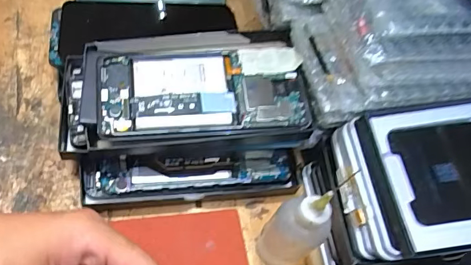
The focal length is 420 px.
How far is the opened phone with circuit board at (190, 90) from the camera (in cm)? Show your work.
Edges: (96, 97), (302, 85)
True size: about 15.5 cm
Apparent size = sqrt((302 - 96)^2 + (97 - 85)^2) = 206 px
Distance from the camera = focal length * true size / apparent size = 420 * 15.5 / 206 = 31.6 cm
